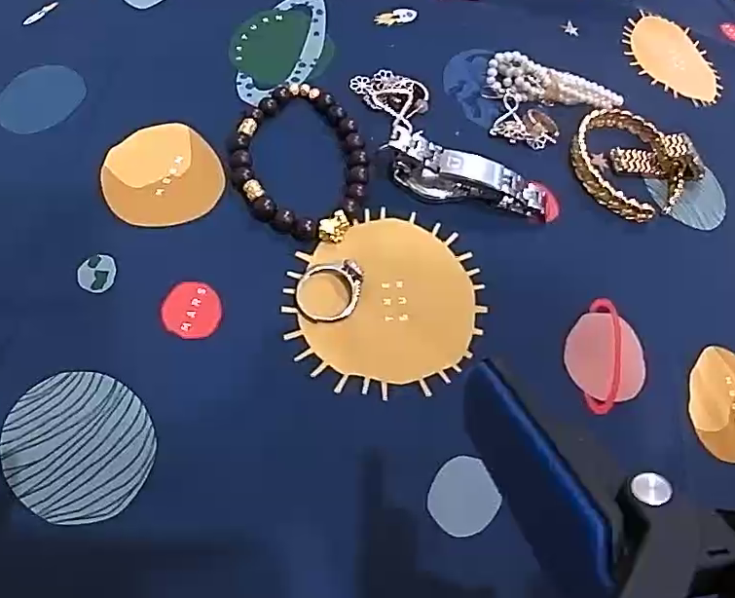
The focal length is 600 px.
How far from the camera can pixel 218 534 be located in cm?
15.7

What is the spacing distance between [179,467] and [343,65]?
180 millimetres

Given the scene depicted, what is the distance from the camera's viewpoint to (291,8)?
25.6cm

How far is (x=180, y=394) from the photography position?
0.173 m

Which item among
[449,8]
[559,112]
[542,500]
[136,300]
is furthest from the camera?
[449,8]

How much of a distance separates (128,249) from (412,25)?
6.89 inches

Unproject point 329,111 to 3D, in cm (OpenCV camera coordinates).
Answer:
(-1.4, -7.4, 23.0)

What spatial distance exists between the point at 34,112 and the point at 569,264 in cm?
22.3

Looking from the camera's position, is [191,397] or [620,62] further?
[620,62]

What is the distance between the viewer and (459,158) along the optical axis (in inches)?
8.46

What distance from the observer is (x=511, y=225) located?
0.735ft

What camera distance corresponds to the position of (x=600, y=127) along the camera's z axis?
259 millimetres

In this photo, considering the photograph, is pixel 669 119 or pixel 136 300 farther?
pixel 669 119

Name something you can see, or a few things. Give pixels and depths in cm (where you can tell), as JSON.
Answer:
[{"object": "dark bead bracelet", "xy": [297, 168]}, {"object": "gold watch", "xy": [633, 161], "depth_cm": 24.8}, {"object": "pearl bracelet", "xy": [549, 78]}, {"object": "silver watch", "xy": [466, 177], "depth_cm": 21.3}, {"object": "gold ring", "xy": [326, 292]}]

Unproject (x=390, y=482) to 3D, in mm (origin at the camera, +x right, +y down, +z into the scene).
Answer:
(9, 54, 173)

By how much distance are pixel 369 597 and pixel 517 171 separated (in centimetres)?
16.6

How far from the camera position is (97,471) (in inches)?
6.17

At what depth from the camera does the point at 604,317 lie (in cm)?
21.3
